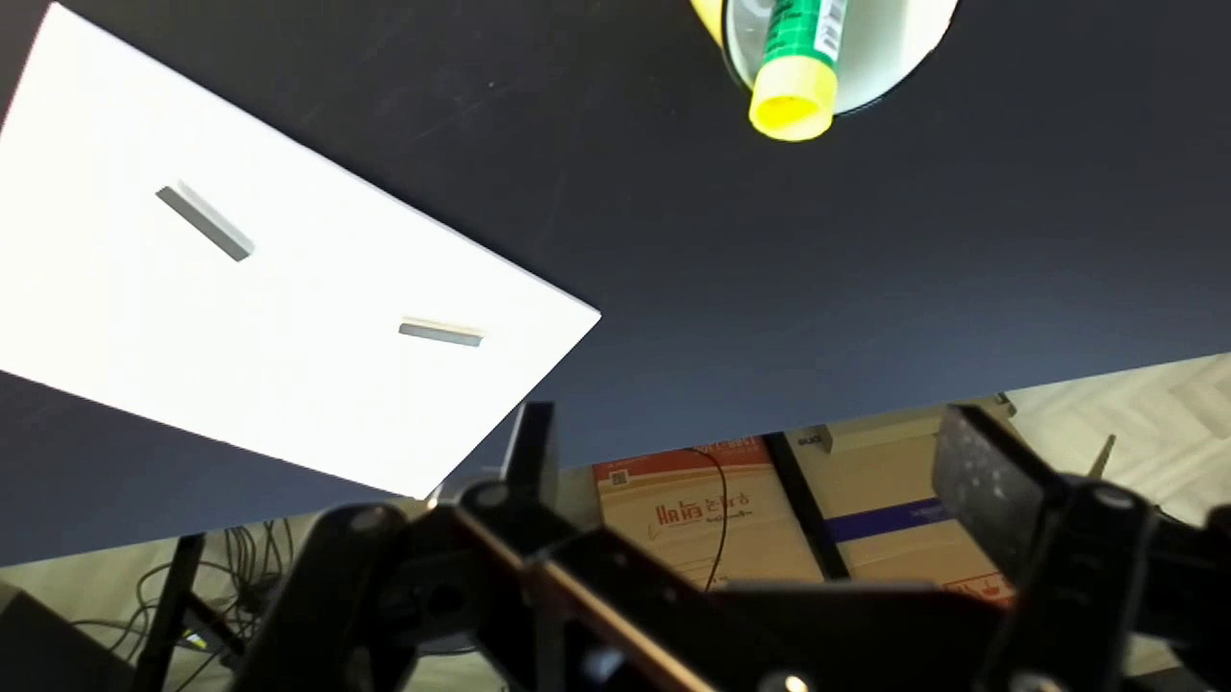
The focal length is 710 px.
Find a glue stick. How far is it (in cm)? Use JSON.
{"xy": [796, 78], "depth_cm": 25.4}
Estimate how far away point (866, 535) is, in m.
1.49
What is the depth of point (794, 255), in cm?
44.6
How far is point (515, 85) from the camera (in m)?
0.34
